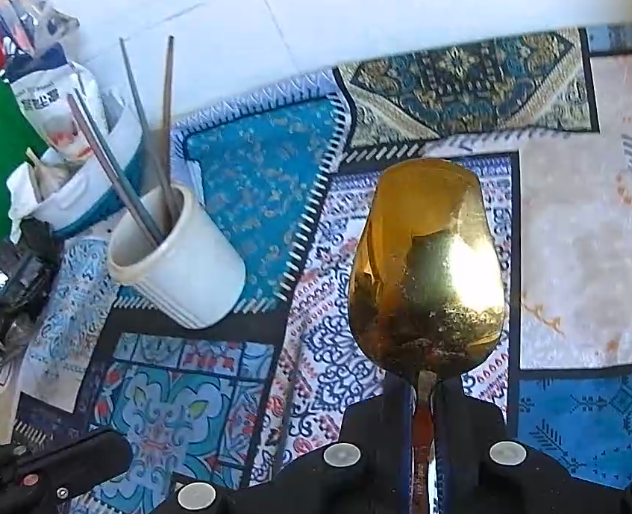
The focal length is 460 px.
**Based on this photo, what's the distance between the spot at (49, 289) and the spot at (446, 69)?
1: 641 millimetres
2: 450 millimetres
3: 315 millimetres**
2

**Estimate the true distance between the gold spoon near (427, 265) and the spot at (445, 327).
1: 13 millimetres
2: 28 millimetres**
1

**Which object, the gold spoon near (427, 265) or the spot at (234, 52), has more distance to the camera?
1: the gold spoon near (427, 265)
2: the spot at (234, 52)**
2

**Depth of the spot at (445, 327) from the viewer?
1: 240 millimetres
2: 121 millimetres
3: 171 millimetres
4: 86 millimetres**
4

**The spot at (446, 69): more than 740 millimetres from the lens or not?
1: Yes
2: No**
2

**Please report the distance between the lens and the spot at (317, 239).
1: 203 millimetres
2: 366 millimetres**
2

